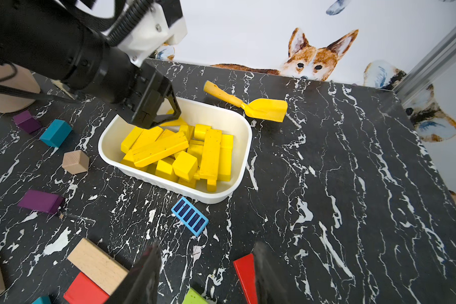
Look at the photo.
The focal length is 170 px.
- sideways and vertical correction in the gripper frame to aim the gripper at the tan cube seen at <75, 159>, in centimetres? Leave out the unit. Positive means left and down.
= (24, 6)
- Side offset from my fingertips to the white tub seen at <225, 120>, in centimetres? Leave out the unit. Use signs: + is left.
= -3
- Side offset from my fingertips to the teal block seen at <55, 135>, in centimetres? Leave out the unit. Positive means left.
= 31
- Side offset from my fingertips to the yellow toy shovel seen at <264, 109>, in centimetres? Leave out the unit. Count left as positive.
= -13
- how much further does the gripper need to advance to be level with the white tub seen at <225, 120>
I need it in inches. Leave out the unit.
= 10
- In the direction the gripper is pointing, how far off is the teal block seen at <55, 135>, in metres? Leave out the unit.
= 0.26
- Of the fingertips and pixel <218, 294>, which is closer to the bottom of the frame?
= pixel <218, 294>
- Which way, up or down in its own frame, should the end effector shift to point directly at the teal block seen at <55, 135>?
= down
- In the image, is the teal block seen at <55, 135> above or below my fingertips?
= above
